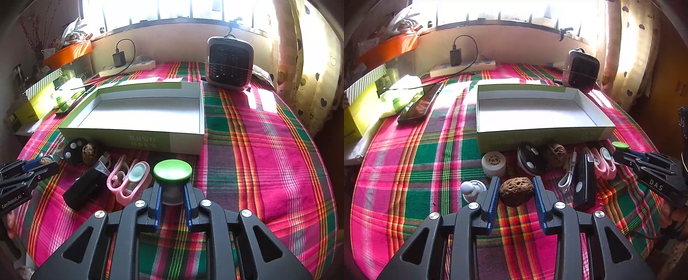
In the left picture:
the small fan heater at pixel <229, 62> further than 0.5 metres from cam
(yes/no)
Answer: No
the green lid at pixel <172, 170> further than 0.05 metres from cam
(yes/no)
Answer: Yes
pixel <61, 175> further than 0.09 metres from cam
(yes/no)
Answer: Yes
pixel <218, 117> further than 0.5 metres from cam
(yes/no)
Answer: No
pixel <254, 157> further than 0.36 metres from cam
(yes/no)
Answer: No
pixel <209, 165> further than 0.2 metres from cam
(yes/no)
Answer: No
